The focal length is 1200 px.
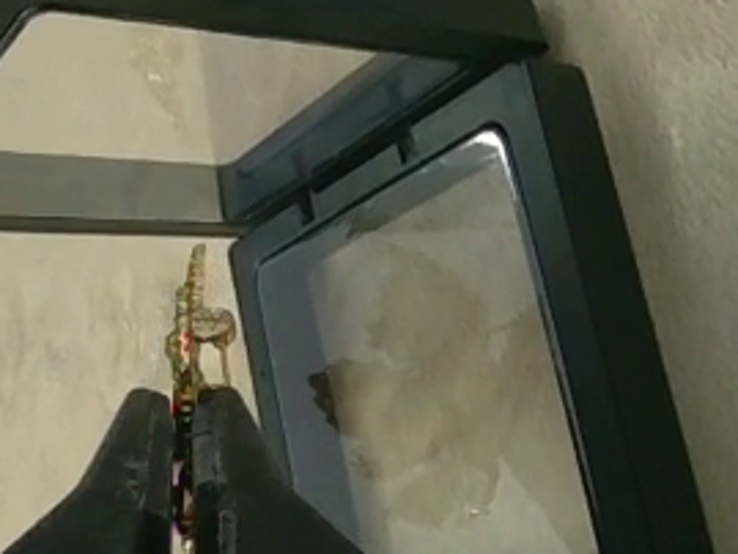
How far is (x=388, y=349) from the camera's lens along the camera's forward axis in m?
0.164

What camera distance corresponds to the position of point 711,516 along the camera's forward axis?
5.18 inches

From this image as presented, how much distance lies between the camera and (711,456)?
132 millimetres

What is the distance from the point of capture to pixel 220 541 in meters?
0.093

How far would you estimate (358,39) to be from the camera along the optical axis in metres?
0.128

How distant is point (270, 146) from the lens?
0.178 meters

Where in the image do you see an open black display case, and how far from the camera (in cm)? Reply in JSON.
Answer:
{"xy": [388, 349], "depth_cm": 16.4}

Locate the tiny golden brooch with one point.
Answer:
[196,327]
